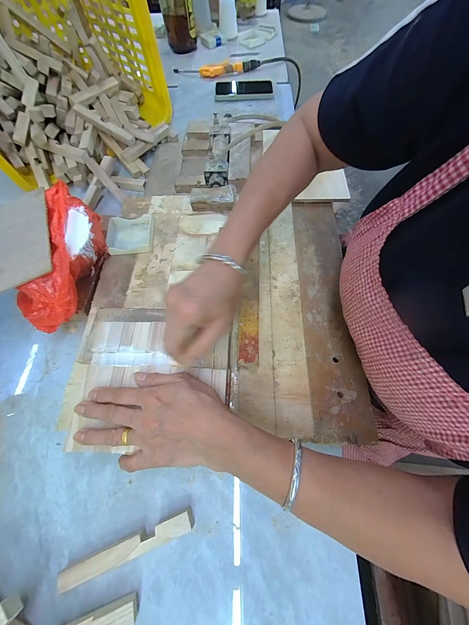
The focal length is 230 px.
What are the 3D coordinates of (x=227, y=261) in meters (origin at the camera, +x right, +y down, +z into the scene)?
(-0.007, -0.051, 0.229)

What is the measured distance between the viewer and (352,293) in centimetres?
24.2

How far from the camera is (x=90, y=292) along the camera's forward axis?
382 millimetres

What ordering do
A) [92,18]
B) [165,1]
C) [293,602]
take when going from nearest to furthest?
1. [293,602]
2. [92,18]
3. [165,1]

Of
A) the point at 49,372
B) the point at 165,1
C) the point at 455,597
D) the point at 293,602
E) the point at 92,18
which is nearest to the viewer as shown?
the point at 455,597

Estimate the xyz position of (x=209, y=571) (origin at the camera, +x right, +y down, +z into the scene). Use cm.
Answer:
(-2.8, 29.3, 27.2)

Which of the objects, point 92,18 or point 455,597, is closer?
point 455,597

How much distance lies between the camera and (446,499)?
0.179 metres

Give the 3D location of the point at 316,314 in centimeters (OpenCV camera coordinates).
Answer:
(13.2, 0.2, 37.4)

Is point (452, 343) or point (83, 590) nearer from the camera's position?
point (452, 343)

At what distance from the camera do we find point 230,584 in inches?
10.60

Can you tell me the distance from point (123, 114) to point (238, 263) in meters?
0.617

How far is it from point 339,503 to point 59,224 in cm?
47.5

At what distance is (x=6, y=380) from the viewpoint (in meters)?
0.374

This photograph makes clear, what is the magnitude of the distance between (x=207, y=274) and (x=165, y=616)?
0.371m

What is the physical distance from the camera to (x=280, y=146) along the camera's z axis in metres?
0.257

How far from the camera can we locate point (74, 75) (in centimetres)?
56.4

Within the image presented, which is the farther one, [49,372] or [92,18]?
[92,18]

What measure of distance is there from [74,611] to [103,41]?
1.076 m

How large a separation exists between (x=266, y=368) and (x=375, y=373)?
0.430 feet

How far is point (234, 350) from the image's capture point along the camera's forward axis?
33.1 centimetres

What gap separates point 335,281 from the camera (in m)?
0.393

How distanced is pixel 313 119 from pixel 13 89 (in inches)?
26.05
